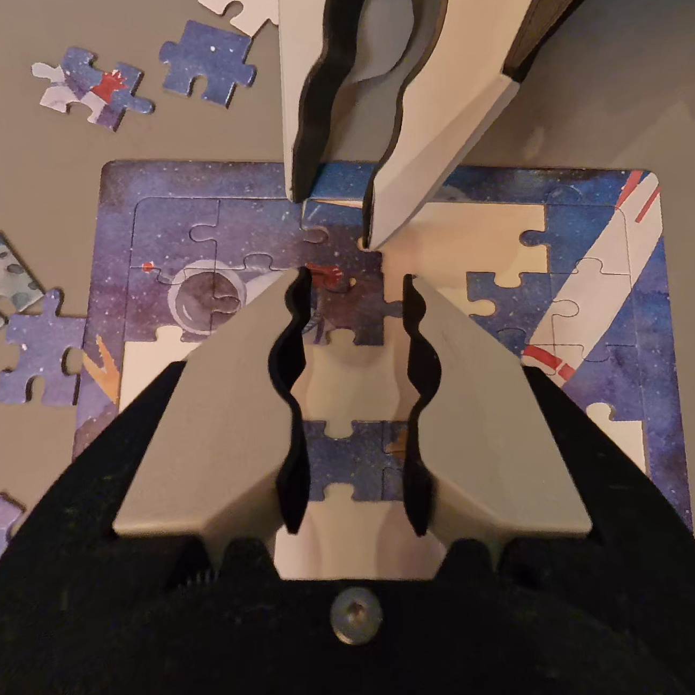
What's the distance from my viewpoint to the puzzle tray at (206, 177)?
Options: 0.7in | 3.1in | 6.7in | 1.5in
6.7in
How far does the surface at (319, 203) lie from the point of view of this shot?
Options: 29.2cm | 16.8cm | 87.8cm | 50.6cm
16.8cm
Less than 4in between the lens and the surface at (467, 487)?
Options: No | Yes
Yes
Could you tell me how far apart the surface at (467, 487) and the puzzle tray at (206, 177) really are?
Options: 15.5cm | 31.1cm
15.5cm
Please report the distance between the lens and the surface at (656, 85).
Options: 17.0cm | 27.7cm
17.0cm
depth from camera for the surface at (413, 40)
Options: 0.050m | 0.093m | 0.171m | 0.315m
0.171m
